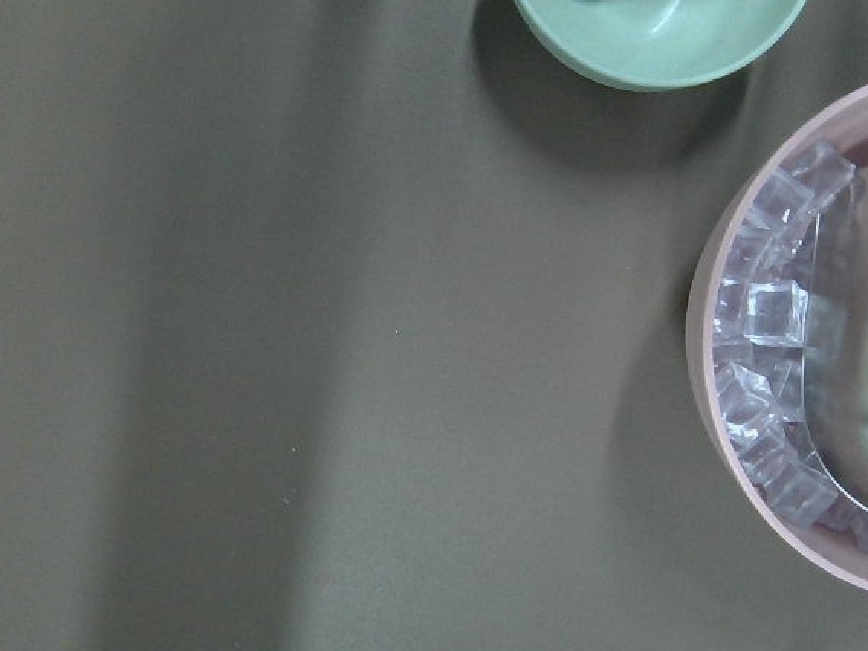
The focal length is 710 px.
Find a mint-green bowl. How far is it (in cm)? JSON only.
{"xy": [634, 31], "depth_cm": 33.6}
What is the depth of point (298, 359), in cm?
33.9
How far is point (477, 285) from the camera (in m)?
0.34
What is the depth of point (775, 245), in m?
0.29
